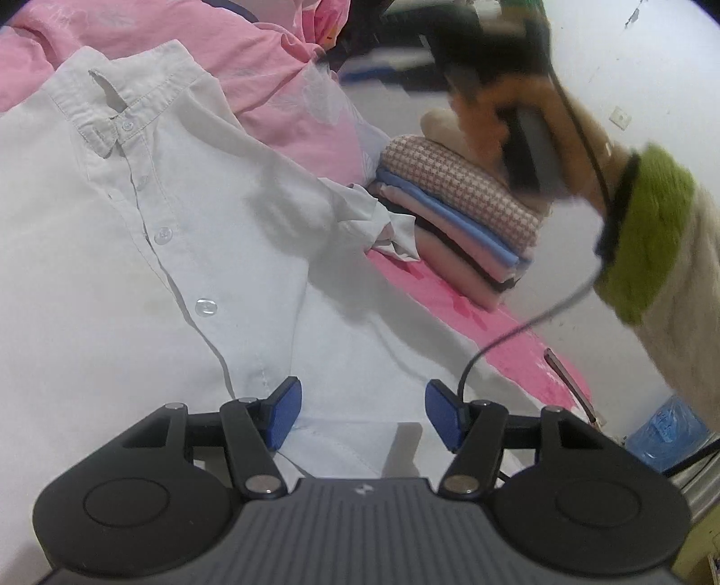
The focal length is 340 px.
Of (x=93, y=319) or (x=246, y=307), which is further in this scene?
(x=246, y=307)

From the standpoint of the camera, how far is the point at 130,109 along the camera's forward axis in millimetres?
201

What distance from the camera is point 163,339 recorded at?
5.02 inches

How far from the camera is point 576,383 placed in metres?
0.540

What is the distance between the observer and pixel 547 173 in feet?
0.627

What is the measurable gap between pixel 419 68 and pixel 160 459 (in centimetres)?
27.5

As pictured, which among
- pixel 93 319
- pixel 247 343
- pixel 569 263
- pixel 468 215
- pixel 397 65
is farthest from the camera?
pixel 569 263

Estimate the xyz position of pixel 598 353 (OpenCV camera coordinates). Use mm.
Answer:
(979, 190, 1125)

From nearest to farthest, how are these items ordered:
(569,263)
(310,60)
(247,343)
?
(247,343) → (310,60) → (569,263)

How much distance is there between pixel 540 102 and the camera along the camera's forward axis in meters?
0.175

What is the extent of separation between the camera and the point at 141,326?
0.125m

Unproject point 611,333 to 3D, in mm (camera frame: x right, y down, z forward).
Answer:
(1019, 103, 1087)

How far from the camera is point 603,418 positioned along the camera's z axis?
1141 millimetres

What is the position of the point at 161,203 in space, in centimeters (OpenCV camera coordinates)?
(-14.7, -7.6, 20.4)

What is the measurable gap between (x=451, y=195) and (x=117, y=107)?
45.2 centimetres

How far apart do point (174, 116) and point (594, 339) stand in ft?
4.820

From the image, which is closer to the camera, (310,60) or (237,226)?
(237,226)

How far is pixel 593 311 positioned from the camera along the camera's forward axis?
1.116 m

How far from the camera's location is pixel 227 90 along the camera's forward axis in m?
0.285

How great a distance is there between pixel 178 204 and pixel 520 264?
0.489 meters

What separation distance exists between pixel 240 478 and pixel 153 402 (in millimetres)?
67

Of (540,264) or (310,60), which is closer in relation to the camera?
(310,60)

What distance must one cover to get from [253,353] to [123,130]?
23.9 centimetres
